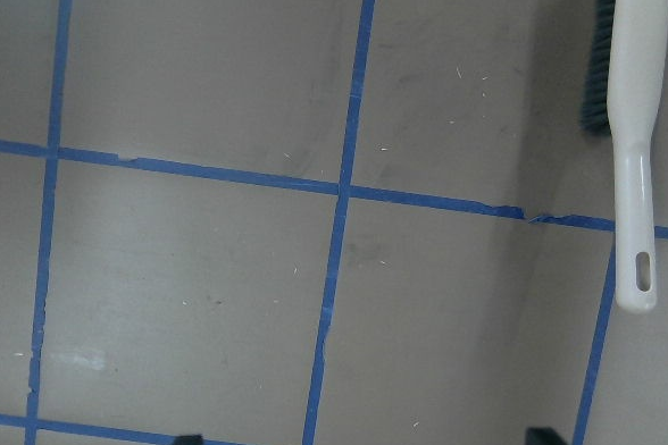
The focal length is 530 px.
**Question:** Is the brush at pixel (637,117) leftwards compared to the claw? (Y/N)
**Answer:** N

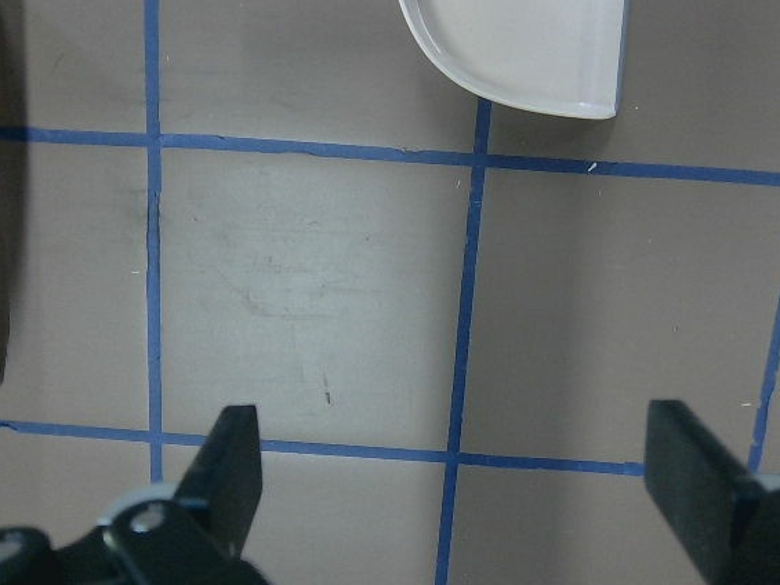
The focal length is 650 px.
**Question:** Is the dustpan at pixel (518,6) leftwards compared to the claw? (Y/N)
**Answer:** N

